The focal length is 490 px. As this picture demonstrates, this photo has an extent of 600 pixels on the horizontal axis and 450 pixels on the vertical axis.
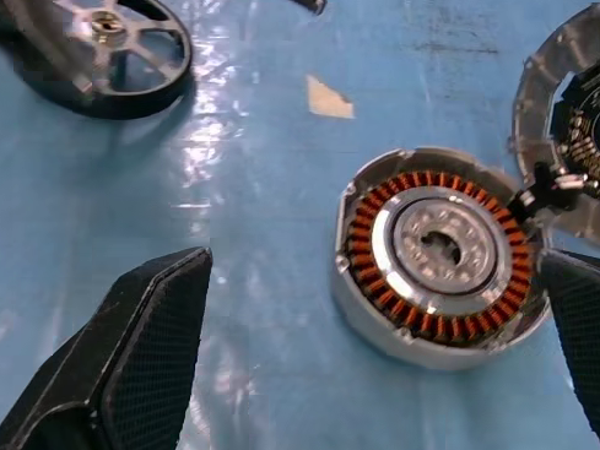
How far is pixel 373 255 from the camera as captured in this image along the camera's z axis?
19.1 centimetres

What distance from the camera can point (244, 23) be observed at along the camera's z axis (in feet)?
0.960

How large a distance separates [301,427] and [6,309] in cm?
12.4

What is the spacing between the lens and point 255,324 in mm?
203

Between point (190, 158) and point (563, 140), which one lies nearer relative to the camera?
point (563, 140)

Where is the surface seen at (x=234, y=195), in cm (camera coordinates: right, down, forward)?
(-3.1, -1.4, 23.3)

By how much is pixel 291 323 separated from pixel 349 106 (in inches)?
5.23

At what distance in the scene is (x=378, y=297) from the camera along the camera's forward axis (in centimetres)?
18.7

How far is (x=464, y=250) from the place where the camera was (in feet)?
0.638

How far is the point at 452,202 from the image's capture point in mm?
204

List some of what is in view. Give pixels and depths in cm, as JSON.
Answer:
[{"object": "housing", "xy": [442, 255], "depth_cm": 19.4}, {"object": "small pale scrap", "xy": [328, 99], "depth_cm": 27.4}]

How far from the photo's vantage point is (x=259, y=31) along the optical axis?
0.292 metres

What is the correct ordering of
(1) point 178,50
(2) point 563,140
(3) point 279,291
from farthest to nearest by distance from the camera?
(1) point 178,50, (3) point 279,291, (2) point 563,140

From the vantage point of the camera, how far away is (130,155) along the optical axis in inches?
9.36

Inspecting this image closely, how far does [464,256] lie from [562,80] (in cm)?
7.6

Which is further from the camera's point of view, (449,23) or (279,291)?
(449,23)

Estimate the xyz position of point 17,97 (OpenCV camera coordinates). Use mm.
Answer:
(-142, -64, 246)

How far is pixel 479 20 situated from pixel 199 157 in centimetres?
22.4
